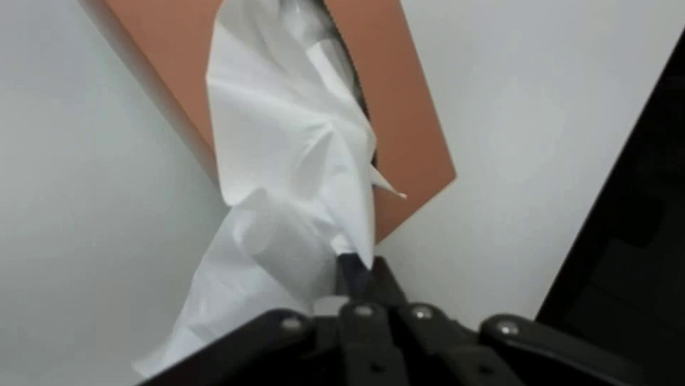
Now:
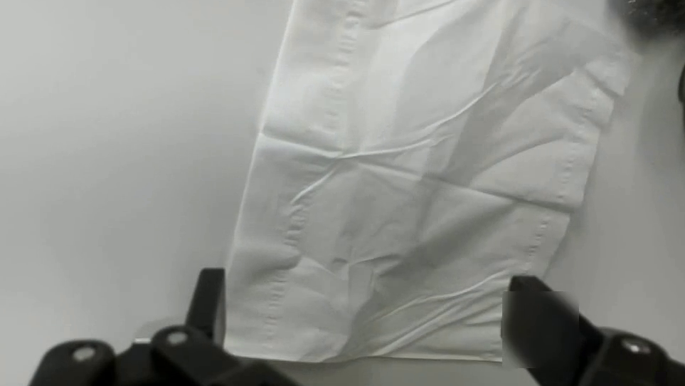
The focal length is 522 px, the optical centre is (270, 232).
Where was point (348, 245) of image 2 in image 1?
out of view
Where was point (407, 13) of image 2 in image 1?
out of view
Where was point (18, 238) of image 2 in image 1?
out of view
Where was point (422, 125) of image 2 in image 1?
out of view
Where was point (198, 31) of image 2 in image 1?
out of view
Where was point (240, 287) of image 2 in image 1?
out of view
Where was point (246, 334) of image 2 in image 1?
out of view
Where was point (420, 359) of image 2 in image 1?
out of view
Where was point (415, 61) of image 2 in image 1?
out of view
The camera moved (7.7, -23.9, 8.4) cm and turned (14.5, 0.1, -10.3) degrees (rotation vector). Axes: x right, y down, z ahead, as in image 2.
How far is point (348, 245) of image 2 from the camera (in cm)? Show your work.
Match in image 1: out of view, so can't triangulate
Depth ≈ 27.7 cm
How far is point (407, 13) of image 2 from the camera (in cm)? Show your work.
Match in image 1: out of view, so can't triangulate
Depth ≈ 25.0 cm
